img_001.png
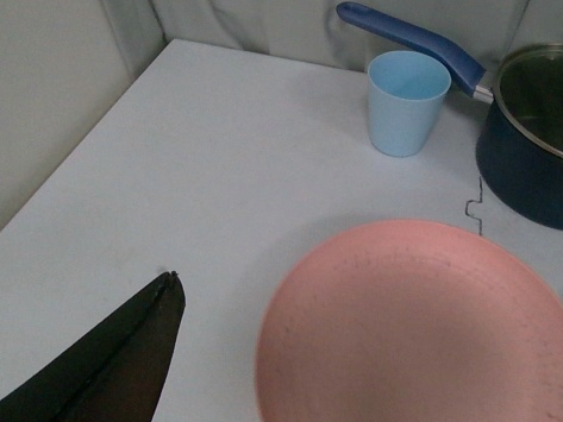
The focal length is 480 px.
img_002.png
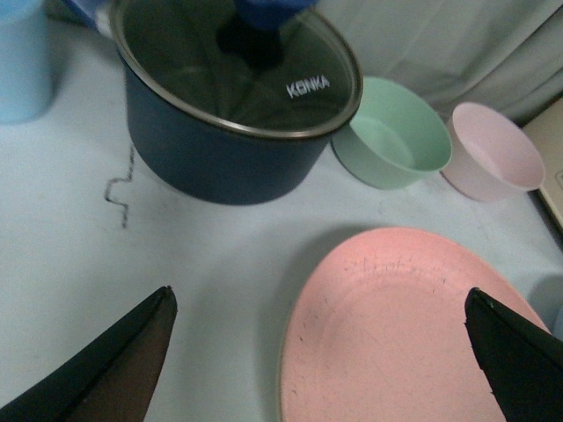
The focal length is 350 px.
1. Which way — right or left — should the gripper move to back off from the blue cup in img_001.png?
Left
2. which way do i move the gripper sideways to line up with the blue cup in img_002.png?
Left
